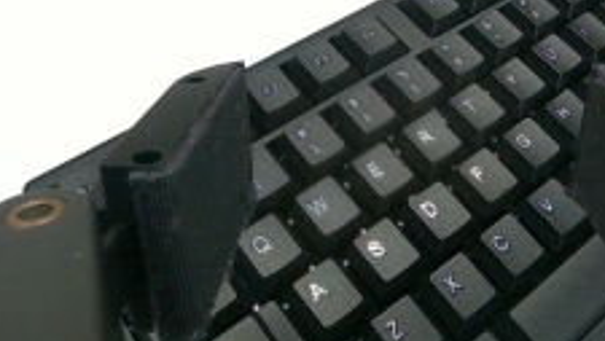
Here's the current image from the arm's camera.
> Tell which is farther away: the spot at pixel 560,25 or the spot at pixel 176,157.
the spot at pixel 560,25
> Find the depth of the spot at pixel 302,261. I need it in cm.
15.0 cm
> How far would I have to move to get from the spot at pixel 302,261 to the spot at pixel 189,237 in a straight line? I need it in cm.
6.9 cm
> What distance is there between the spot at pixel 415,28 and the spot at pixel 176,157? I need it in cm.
13.2 cm
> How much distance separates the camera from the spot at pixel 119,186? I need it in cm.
8.1 cm
